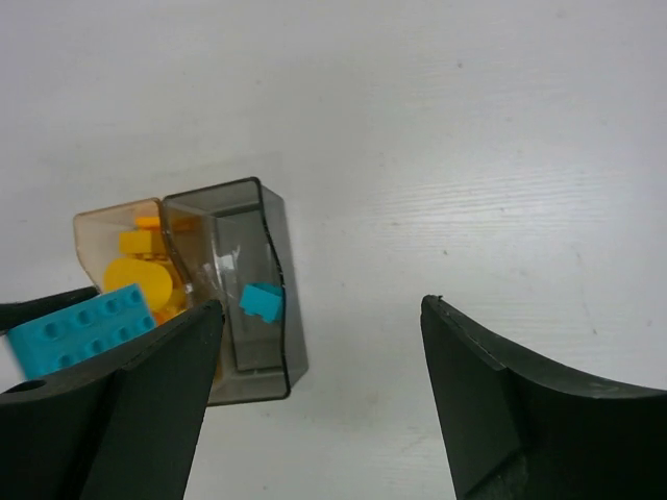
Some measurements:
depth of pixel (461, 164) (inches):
13
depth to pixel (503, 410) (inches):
3
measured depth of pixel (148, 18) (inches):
15
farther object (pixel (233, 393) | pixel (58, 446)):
pixel (233, 393)
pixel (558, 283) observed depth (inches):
12
